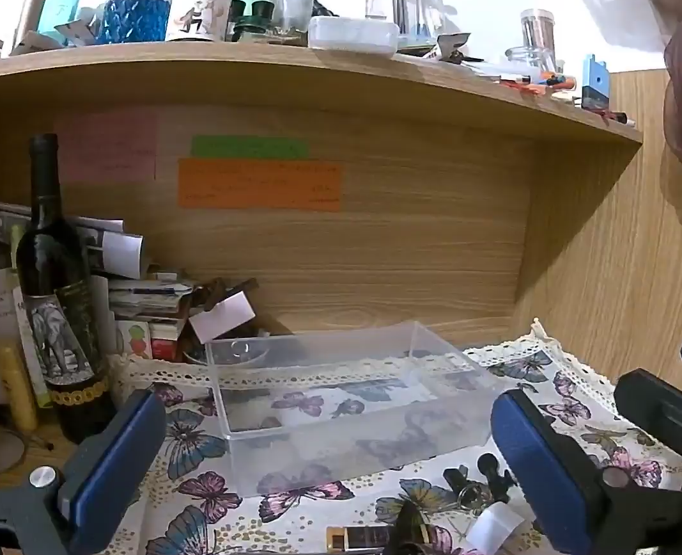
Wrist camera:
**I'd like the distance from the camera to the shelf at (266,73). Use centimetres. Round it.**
27 centimetres

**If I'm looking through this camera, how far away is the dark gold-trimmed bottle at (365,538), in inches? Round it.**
9 inches

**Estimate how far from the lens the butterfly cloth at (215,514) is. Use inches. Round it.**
10 inches

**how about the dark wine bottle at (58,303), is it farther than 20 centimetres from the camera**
yes

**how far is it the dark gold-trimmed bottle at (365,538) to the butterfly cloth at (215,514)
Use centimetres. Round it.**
11 centimetres

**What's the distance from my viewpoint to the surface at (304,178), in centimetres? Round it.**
48 centimetres

